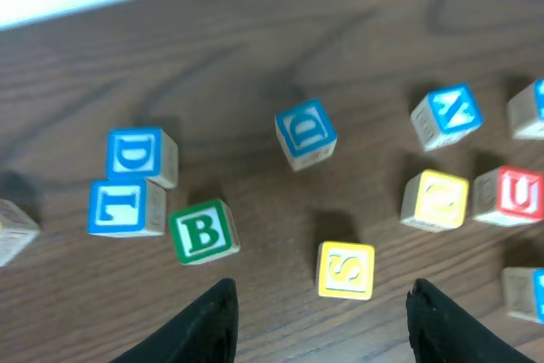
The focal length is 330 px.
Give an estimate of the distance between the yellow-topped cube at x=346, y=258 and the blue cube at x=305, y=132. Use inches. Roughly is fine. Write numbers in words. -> Three inches
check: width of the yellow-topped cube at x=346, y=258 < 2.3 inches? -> Yes
